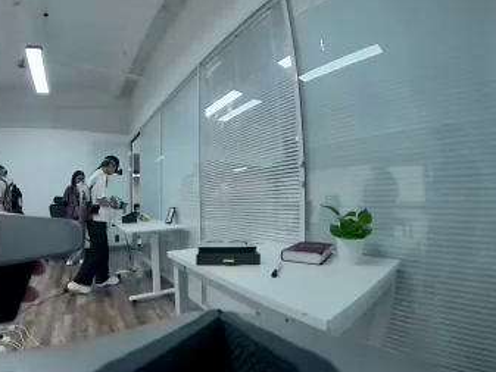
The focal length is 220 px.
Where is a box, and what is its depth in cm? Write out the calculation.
Location: (228, 256)
Endpoints: (197, 253), (258, 253)
Span in the image = 258 - 197 = 61 px
Real span ~ 22.7 cm
Depth = focal length * real span / span in the image = 220 * 22.7 / 61 = 81.9 cm
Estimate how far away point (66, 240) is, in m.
0.140
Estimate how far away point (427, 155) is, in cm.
65.3
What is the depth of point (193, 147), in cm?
213.8
